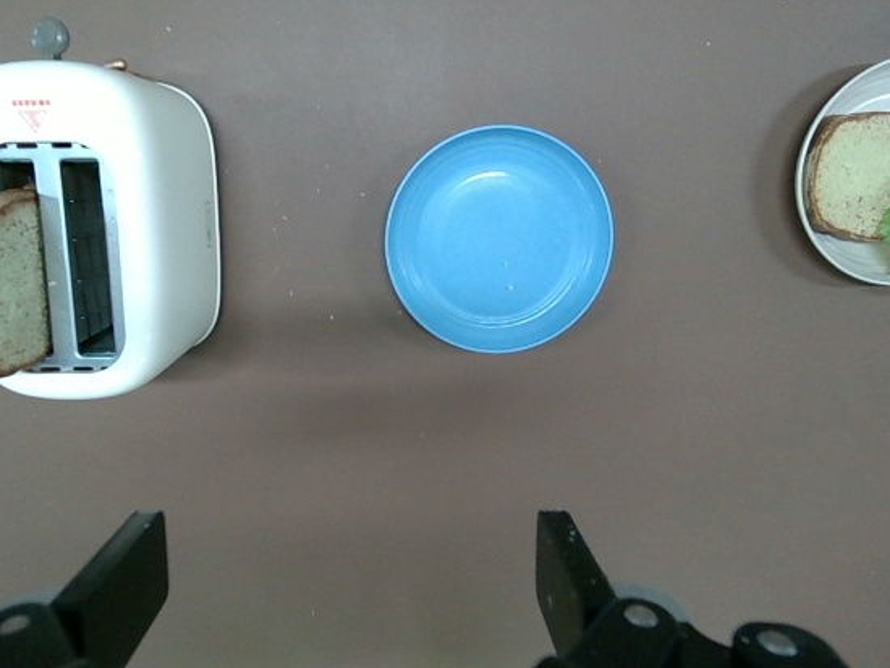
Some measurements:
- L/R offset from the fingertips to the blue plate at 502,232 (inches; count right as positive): 4.2
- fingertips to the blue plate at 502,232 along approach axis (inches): 15.8
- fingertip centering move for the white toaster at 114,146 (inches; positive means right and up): -6.5, 5.1
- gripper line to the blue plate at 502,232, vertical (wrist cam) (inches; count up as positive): 3.0
